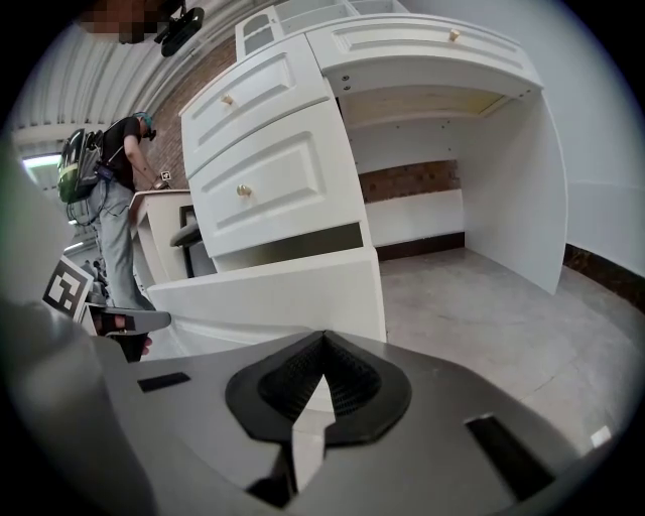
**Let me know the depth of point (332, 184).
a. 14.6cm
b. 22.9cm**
b.

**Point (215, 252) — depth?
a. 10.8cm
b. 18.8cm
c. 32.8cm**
c.

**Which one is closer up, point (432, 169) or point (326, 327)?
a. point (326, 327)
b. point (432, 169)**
a.

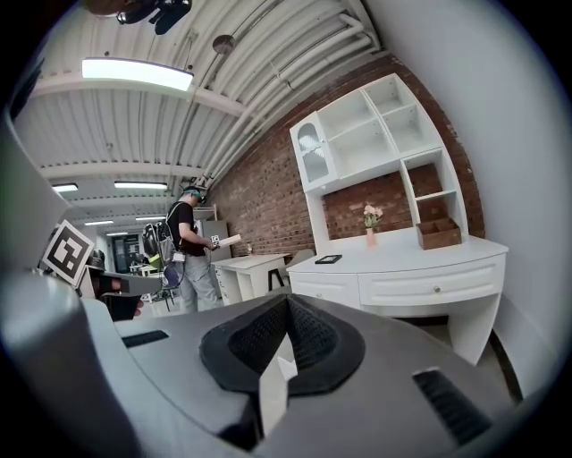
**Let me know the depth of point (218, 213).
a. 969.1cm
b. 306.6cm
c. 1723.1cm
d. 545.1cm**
b.

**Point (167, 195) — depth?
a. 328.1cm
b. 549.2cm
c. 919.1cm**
a.

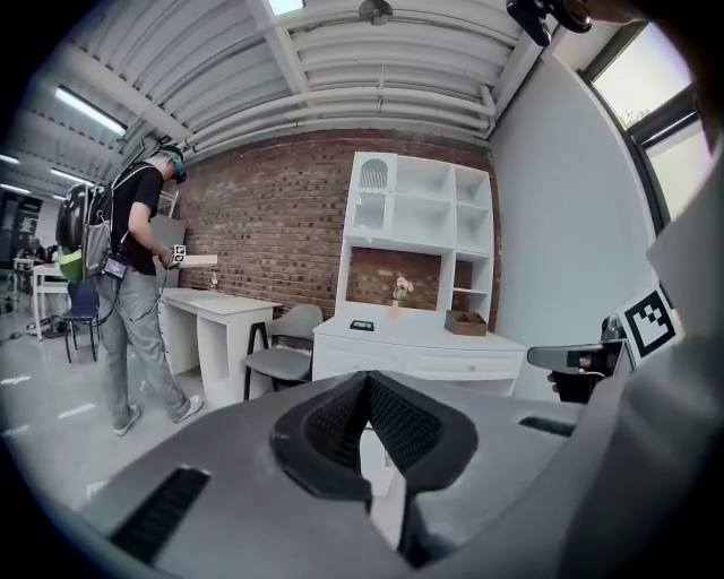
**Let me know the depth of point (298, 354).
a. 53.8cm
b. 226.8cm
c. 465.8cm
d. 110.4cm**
d.

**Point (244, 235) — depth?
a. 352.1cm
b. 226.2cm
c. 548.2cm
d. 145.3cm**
d.

